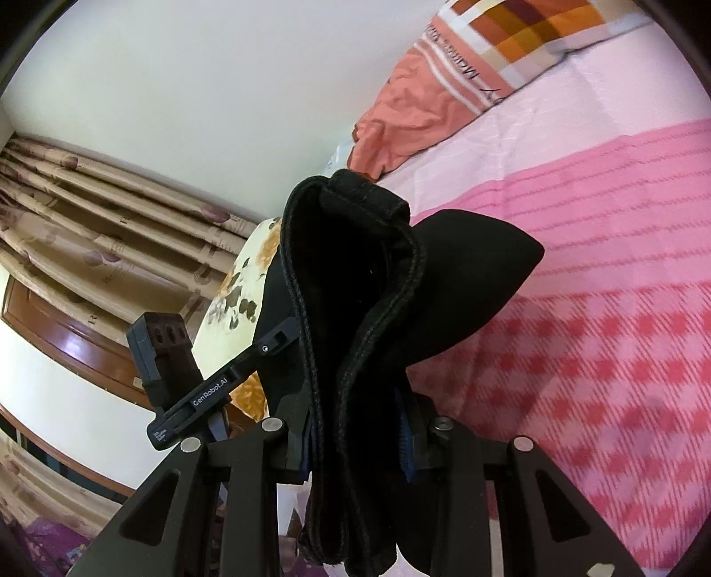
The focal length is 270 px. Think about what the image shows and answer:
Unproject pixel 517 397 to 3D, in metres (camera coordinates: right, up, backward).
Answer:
(0.111, -0.065, -0.153)

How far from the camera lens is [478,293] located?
0.10 m

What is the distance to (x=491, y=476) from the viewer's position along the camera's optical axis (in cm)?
6.3

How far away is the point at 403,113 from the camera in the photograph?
36.1 cm

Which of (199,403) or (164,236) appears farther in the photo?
(164,236)

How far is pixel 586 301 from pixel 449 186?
23.3 centimetres

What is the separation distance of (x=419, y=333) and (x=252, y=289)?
0.72 metres

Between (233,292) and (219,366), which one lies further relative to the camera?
(233,292)

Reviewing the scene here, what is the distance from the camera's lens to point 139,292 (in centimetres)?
89.4

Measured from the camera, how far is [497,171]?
0.24 meters

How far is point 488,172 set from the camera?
25.1 centimetres

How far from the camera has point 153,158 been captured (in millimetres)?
785

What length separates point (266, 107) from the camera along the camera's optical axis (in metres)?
0.55

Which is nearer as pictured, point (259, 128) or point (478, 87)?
point (478, 87)

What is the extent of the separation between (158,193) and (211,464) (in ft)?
4.16

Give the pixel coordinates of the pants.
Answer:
[351, 284]

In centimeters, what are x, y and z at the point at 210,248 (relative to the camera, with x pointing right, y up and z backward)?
(-59.6, 22.1, -101.6)

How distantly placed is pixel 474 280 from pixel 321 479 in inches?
3.47
